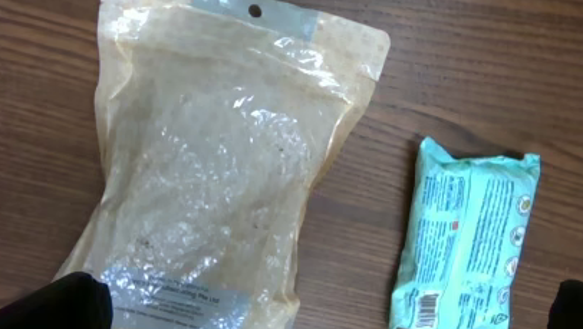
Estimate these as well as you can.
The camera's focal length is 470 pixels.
Q: Along the viewing direction, how far away is the spot at pixel 250,167? Round it.
A: around 25 cm
Q: For this image, determine the depth of the spot at pixel 157,321. Round it.
A: around 26 cm
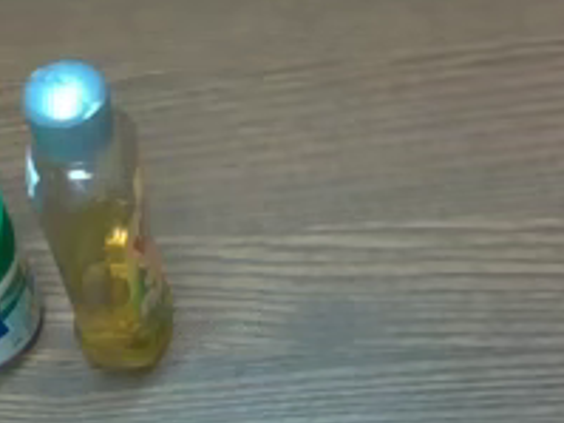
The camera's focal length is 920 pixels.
Q: Along the viewing direction, how far away is the spot at pixel 75,373? Round it.
A: around 43 cm
Q: For this image, determine the depth of the spot at pixel 352,183. Round it.
A: around 50 cm
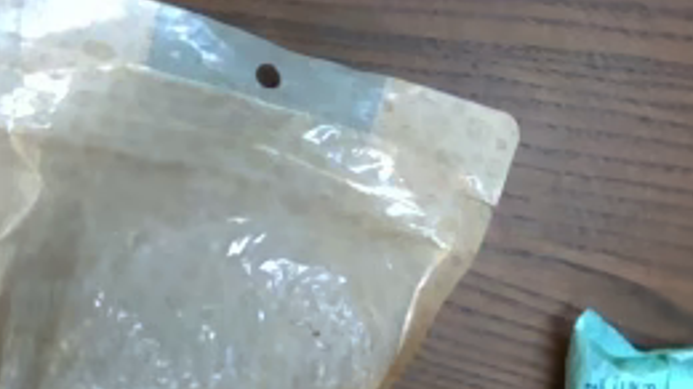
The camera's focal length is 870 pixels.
Q: Along the viewing direction, how far away is the spot at pixel 457,107? Round it.
A: around 26 cm
Q: For this image, determine the depth of the spot at pixel 67,137. Round it.
A: around 26 cm
